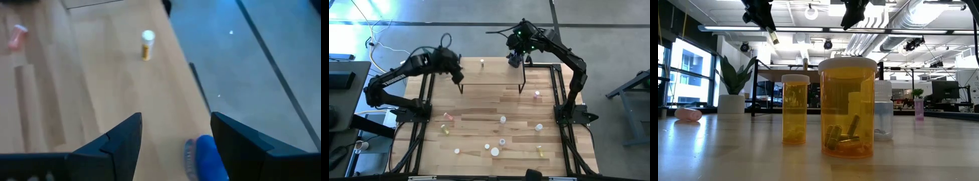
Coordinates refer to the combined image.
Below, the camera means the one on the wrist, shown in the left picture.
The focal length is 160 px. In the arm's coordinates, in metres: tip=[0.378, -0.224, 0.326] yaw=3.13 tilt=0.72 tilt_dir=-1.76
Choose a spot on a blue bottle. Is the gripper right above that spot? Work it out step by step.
Blue bottle: pixel (209, 157)
Spot straight below the gripper: (153, 138)
Offset right in the image ≈ 0.060 m
Offset up in the image ≈ -0.028 m
Image right, in the arm's axes = (cos(yaw), sin(yaw)) = (cos(3.13), sin(3.13)) = (-1.000, 0.012)
Image up, in the arm's axes = (-sin(yaw), cos(yaw)) = (-0.012, -1.000)
Move = offset right × image right + offset up × image up = 0.060 × (-1.000, 0.012) + (-0.028) × (-0.012, -1.000) = (-0.060, 0.029) m
Target = tip + move = (0.378, -0.224) + (-0.060, 0.029) = (0.318, -0.195) m
Distance to move = √((-0.060)² + 0.029²) = 0.067 m
Lined up (within 0.02 m)? 0.067 ≥ 0.02, so no
